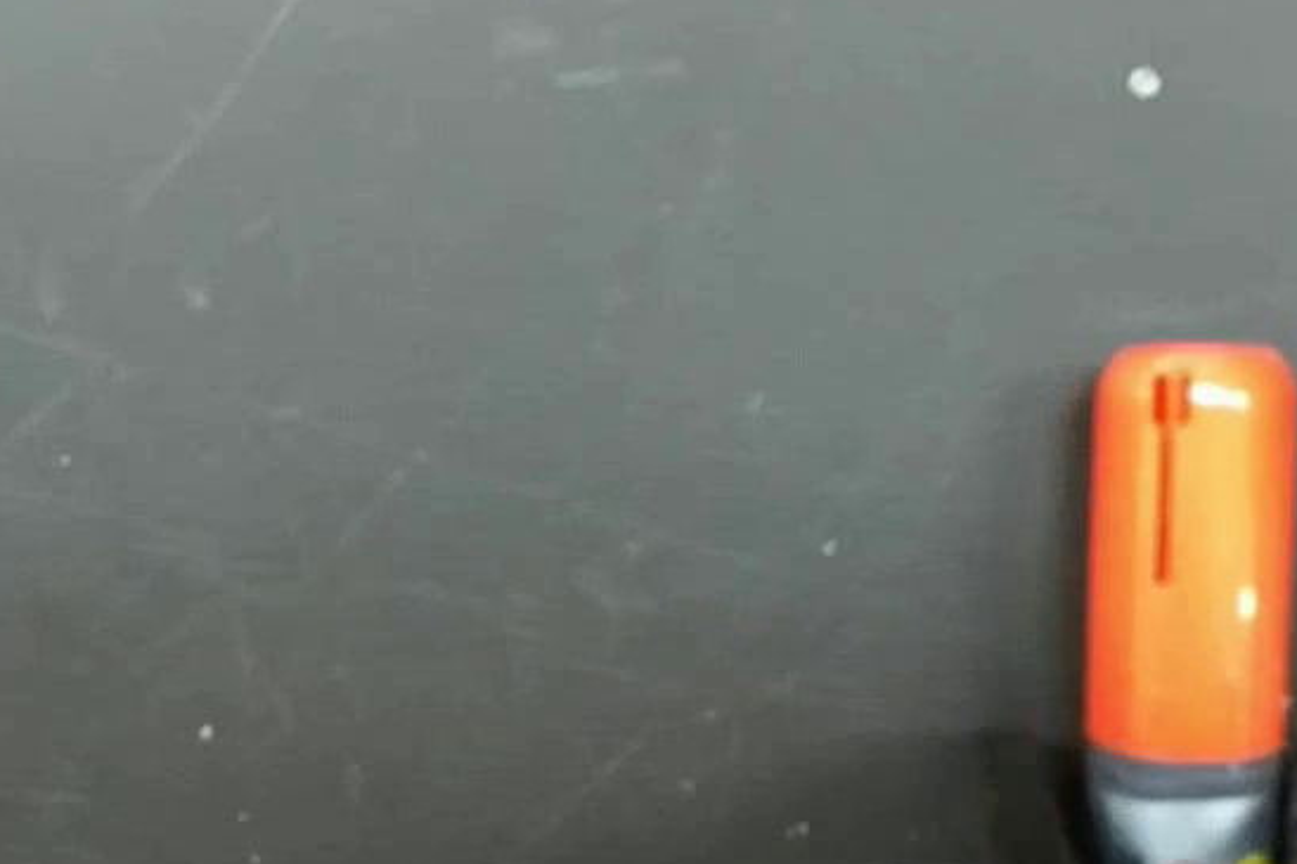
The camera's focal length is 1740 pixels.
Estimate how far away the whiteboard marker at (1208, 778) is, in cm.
15.4
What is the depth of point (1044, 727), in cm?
17.5
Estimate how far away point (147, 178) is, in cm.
16.4
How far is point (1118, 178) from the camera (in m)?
0.161
